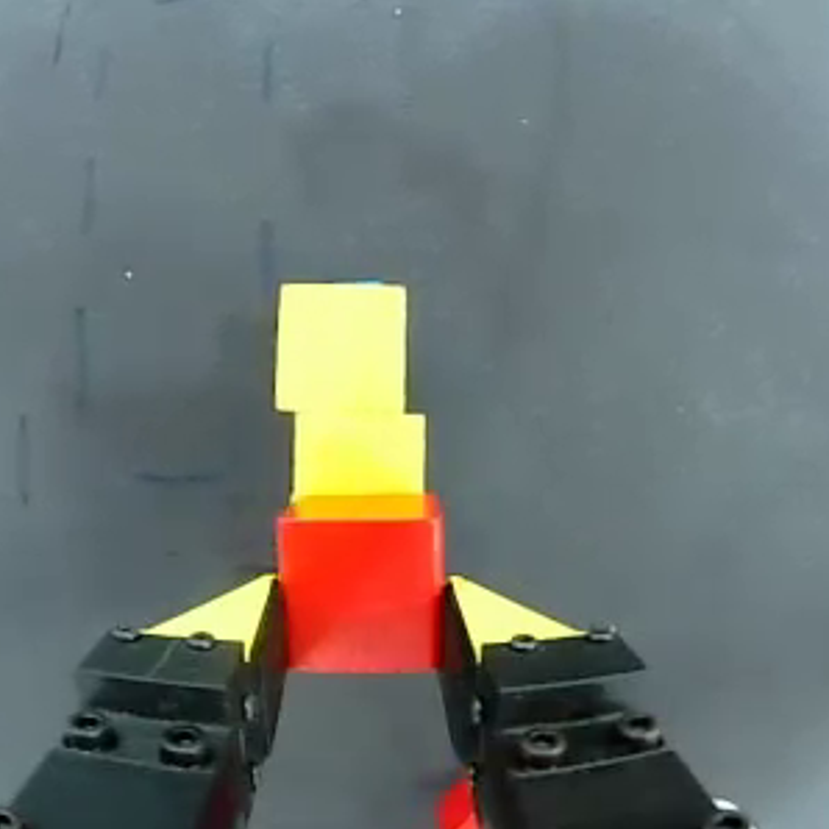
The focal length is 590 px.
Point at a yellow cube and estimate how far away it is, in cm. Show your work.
Pixel: (343, 335)
Opposite edges: (340, 285), (340, 413)
Span in the image = 413 - 285 = 128 px
Actual span ~ 3.0 cm
Distance from the camera = focal length * actual span / span in the image = 590 * 3.0 / 128 = 13.8 cm
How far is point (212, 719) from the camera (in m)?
0.071
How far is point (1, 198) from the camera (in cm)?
24.1
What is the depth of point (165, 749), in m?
0.061
